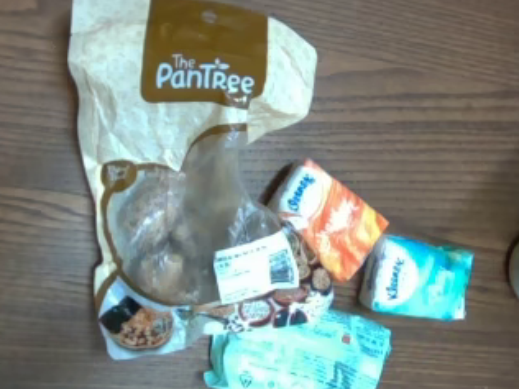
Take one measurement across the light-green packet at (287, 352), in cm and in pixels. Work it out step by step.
Actual size ~ 10.2 cm
Edges: (228, 335), (378, 378)
Size in pixels = sqrt((378 - 228)**2 + (378 - 335)**2) = 156 px
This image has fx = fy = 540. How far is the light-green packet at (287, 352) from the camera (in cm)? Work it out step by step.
Distance = focal length * actual size / size in pixels = 540 * 10.2 / 156 = 35.3 cm
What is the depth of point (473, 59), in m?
0.414
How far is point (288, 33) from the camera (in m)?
0.313
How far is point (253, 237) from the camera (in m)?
0.306
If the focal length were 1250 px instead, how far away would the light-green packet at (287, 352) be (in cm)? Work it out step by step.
Distance = focal length * actual size / size in pixels = 1250 * 10.2 / 156 = 81.7 cm
